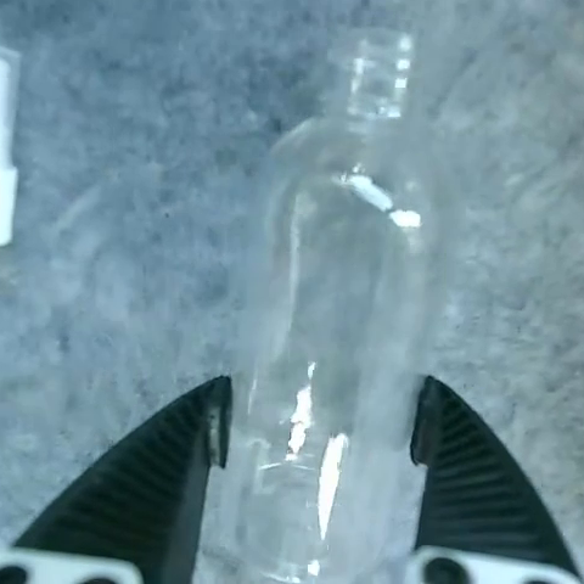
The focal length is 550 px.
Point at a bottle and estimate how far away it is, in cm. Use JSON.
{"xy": [357, 224], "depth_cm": 12.4}
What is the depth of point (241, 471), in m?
0.148
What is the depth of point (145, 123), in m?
0.127
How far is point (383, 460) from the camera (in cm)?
14.6
